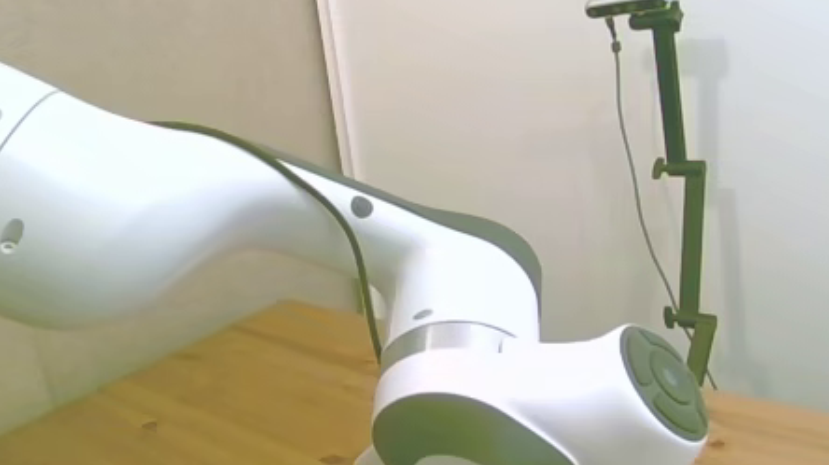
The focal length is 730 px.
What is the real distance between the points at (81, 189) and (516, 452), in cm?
24.0
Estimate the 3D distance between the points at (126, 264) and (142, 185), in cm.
3.6
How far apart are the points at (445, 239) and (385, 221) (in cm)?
3.9
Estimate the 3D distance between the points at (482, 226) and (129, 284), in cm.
21.8
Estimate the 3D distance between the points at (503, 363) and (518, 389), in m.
0.015
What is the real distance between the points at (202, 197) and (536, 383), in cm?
19.3
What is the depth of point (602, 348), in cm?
38.6
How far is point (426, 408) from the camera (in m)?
0.366
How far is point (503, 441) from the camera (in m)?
0.364
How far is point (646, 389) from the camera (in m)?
0.370
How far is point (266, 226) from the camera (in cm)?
42.8
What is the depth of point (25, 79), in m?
0.340
